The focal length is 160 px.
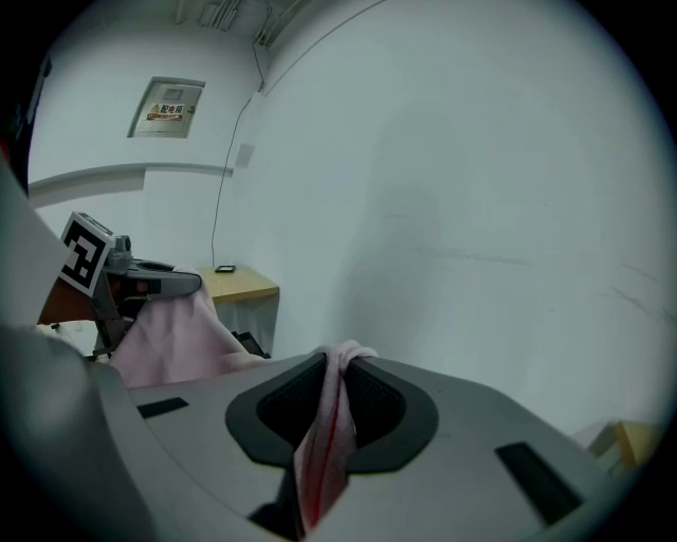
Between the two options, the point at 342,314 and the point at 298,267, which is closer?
the point at 342,314

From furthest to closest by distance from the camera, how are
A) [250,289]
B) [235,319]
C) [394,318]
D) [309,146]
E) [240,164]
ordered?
[235,319] → [240,164] → [250,289] → [309,146] → [394,318]

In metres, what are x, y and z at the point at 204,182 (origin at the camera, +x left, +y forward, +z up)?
(0.920, 0.840, 0.640)

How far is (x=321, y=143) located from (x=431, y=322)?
2.048 feet

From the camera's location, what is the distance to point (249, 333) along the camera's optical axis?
1201 millimetres

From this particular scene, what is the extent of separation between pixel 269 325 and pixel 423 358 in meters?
0.849

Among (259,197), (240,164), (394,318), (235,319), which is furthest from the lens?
(235,319)

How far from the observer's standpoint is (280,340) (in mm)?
811

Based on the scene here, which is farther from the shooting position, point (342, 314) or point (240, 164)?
point (240, 164)

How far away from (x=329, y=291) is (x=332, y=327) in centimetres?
12.1

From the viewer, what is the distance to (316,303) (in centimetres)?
55.7

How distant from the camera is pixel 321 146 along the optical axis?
0.460 metres

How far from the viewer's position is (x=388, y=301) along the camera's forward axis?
36.7 cm

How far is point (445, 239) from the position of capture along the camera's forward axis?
0.882 feet

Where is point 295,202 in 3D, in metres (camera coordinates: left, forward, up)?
(0.159, 0.590, 0.281)

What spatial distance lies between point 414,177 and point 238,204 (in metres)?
1.220

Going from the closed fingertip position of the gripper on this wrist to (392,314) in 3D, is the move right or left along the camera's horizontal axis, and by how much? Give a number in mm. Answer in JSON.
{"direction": "right", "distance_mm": 142}

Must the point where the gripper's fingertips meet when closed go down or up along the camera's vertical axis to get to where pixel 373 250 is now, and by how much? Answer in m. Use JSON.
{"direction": "up", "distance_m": 0.111}

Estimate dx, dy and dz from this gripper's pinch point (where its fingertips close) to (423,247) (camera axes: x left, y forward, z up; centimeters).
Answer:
(-18.6, 19.5, 10.8)

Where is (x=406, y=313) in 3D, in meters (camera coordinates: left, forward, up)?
(-0.159, 0.338, -0.090)

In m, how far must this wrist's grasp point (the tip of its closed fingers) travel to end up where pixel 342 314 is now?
0.376

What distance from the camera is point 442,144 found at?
9.21 inches

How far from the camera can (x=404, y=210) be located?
318 mm

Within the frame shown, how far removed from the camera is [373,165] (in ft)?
1.144

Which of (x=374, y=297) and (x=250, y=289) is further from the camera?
(x=250, y=289)

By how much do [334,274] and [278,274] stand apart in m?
0.379

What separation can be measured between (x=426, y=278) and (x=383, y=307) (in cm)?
12.6
